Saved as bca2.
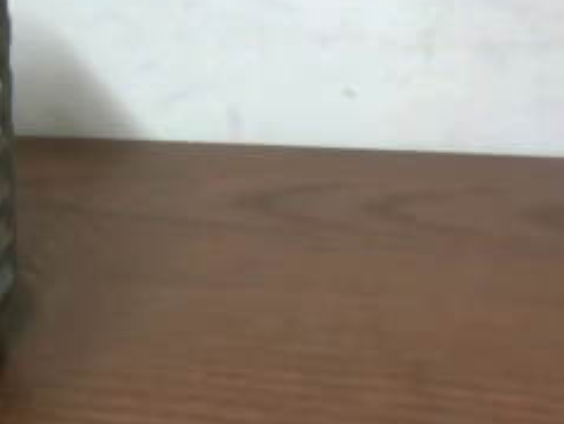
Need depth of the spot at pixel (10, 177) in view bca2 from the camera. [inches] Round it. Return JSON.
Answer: {"result_in": 13}
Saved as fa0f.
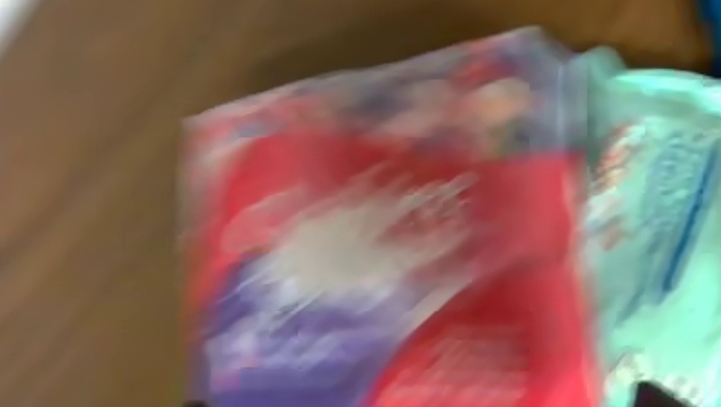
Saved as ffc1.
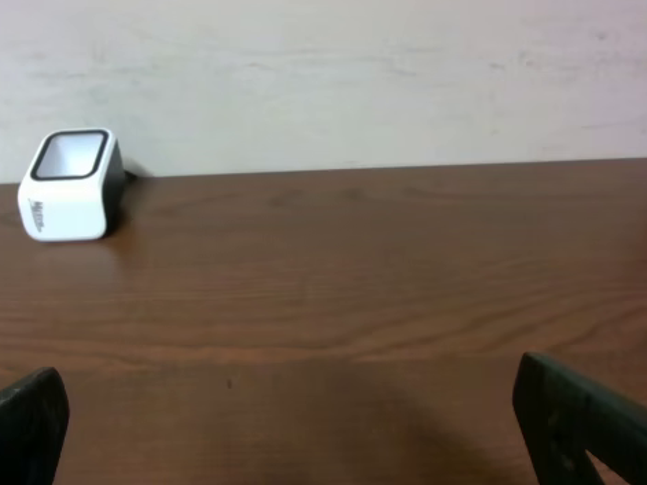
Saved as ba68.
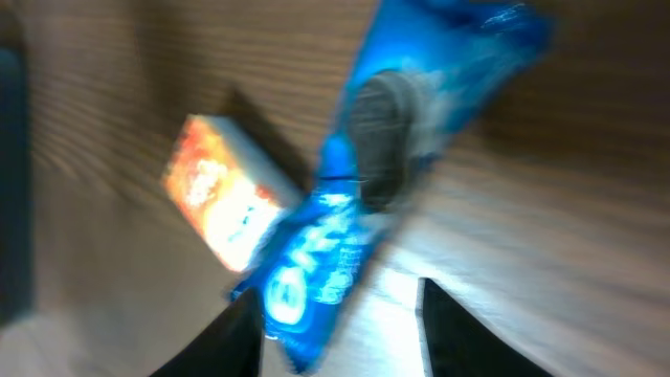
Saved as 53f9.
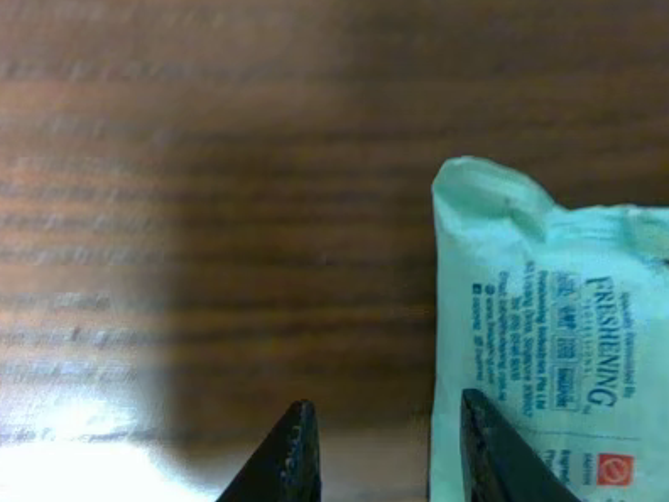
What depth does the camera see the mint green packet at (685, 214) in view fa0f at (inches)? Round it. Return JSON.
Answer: {"result_in": 7}
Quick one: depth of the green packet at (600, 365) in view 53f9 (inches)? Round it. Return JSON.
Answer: {"result_in": 3}
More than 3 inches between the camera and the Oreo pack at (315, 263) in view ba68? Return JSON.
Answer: {"result": true}
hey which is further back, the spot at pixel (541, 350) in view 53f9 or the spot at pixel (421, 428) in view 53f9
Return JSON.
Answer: {"result": "spot at pixel (421, 428) in view 53f9"}
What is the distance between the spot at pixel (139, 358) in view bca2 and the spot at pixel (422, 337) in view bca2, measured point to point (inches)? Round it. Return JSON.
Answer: {"result_in": 6}
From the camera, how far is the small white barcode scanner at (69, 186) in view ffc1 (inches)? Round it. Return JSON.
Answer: {"result_in": 17}
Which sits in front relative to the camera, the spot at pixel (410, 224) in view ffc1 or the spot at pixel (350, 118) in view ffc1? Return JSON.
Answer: {"result": "spot at pixel (410, 224) in view ffc1"}
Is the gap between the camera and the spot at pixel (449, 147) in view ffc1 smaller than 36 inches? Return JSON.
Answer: {"result": true}
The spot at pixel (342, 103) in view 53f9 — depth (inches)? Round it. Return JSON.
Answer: {"result_in": 4}
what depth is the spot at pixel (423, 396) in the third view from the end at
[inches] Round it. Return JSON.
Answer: {"result_in": 12}
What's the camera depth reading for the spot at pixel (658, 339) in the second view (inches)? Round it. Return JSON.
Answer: {"result_in": 7}
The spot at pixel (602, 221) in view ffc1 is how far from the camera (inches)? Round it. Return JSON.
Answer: {"result_in": 20}
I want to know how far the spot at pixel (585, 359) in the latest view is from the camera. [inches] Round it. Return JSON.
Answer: {"result_in": 3}
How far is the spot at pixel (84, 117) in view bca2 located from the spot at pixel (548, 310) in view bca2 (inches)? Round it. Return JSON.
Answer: {"result_in": 15}
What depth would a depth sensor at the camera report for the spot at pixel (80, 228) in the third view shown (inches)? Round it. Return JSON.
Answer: {"result_in": 17}
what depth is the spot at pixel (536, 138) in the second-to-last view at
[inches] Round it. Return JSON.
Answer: {"result_in": 5}
